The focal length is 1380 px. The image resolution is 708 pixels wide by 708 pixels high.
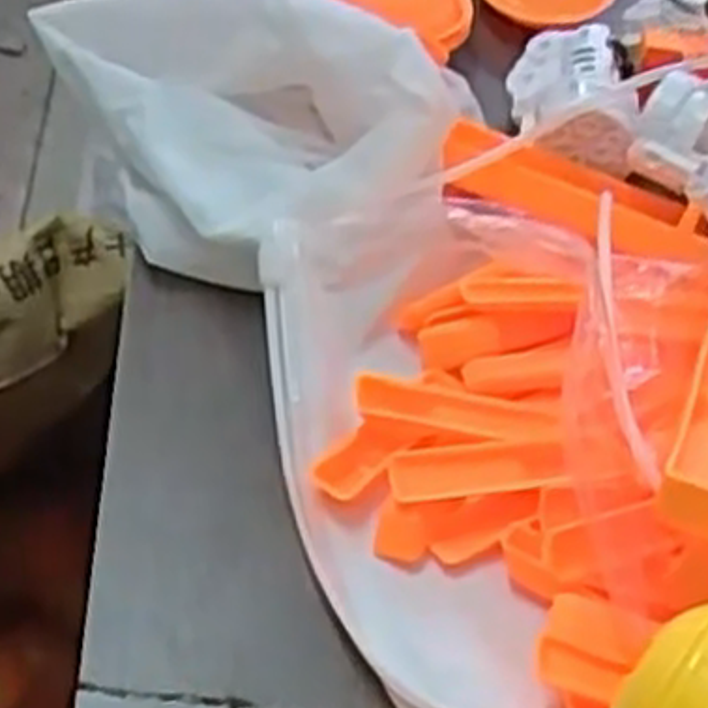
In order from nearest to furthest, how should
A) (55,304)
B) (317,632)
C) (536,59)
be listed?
(317,632)
(536,59)
(55,304)

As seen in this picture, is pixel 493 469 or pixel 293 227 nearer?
pixel 493 469

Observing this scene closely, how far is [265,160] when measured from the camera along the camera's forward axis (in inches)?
17.26

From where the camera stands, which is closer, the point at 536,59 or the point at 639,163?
the point at 639,163

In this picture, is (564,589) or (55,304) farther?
(55,304)

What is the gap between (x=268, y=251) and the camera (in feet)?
1.33

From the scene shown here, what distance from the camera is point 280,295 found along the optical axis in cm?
40.5

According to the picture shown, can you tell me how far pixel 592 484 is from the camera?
1.228 ft

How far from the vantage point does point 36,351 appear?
2.064ft

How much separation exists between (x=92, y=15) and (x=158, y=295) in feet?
0.33

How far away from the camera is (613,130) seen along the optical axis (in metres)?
0.46

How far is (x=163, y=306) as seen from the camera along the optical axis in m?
0.43

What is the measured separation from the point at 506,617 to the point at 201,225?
14.9 centimetres

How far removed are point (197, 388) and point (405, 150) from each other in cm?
9.6

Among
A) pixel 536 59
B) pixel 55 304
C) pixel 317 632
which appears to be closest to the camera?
pixel 317 632

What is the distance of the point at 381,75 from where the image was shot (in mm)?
427

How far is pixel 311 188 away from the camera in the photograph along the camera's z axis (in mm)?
426

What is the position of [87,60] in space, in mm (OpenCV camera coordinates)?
(-87, -95, 448)

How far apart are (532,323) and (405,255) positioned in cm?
4.4

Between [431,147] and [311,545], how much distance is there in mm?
135

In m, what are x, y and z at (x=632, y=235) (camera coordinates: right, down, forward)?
(0.085, -0.037, 0.422)

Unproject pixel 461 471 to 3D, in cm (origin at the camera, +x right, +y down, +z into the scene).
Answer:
(2.9, 3.2, 37.5)

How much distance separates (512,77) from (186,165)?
13.1 cm
